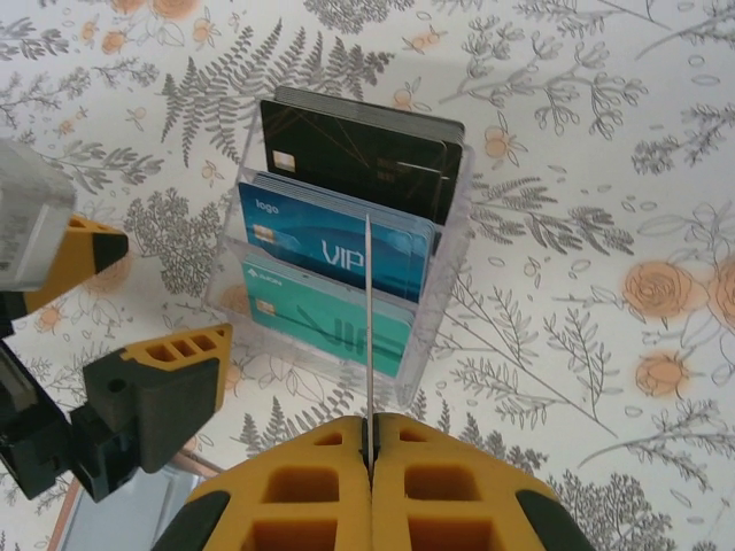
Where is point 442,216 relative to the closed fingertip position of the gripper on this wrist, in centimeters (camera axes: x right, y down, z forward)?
(3.0, -5.8, 9.4)

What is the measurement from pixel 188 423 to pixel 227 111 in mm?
192

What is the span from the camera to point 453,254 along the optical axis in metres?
0.236

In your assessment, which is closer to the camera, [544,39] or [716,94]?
[716,94]

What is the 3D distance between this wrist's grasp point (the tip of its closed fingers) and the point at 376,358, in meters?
0.113

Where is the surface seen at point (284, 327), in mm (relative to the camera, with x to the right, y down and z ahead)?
(-41, 26, 222)

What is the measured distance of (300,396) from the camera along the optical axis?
24.6 cm

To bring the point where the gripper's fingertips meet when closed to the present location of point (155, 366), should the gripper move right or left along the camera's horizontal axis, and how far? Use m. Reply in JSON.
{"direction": "left", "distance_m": 0.084}

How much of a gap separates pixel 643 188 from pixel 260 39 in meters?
0.243

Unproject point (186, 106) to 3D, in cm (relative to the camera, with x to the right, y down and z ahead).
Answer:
(-12.0, -11.1, 29.7)

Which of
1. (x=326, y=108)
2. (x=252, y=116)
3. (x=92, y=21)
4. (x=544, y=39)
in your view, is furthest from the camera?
(x=92, y=21)

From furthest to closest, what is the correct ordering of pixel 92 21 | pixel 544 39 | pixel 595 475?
pixel 92 21, pixel 544 39, pixel 595 475

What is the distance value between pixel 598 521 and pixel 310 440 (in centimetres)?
18.6

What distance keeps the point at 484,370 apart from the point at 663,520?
0.097 metres

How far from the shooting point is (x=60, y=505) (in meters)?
0.274

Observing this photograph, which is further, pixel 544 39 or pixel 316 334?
pixel 544 39

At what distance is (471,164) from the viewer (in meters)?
0.237

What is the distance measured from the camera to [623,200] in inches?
8.67

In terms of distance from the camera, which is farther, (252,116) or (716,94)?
(252,116)

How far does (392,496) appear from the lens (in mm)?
62

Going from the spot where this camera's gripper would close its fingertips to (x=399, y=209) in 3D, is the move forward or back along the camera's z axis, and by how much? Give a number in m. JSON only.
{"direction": "forward", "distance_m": 0.100}

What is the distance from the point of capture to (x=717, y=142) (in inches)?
8.41

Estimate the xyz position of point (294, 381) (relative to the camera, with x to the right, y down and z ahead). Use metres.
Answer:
(-0.041, 0.059, 0.248)

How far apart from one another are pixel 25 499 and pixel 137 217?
0.622ft

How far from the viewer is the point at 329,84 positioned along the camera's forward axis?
27.2 cm

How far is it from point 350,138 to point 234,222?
4.68 inches

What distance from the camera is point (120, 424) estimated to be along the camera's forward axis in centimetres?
16.9
